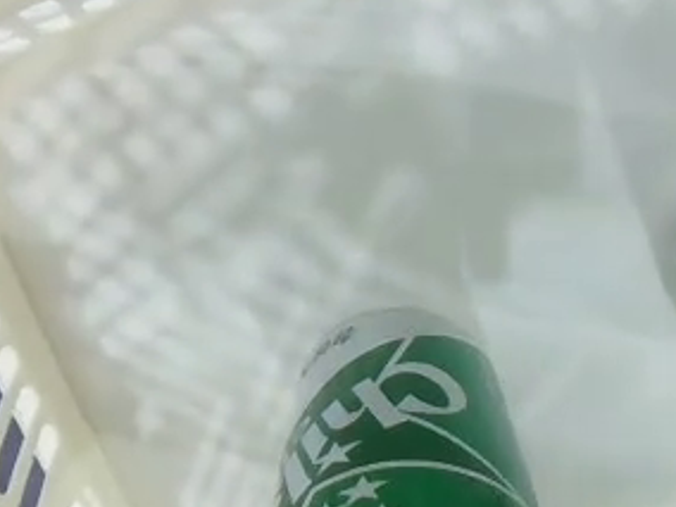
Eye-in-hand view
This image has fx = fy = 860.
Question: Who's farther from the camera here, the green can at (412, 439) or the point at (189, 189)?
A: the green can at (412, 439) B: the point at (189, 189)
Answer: B

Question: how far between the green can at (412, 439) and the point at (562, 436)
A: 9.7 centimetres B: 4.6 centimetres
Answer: A

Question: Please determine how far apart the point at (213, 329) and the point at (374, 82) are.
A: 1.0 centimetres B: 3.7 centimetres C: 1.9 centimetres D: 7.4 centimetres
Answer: D

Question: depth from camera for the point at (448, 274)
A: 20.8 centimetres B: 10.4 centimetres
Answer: A

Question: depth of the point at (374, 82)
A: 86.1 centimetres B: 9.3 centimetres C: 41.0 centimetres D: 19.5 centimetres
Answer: D

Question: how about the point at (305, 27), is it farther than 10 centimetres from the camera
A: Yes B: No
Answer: A

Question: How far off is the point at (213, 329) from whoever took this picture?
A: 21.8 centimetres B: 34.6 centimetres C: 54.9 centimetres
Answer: A

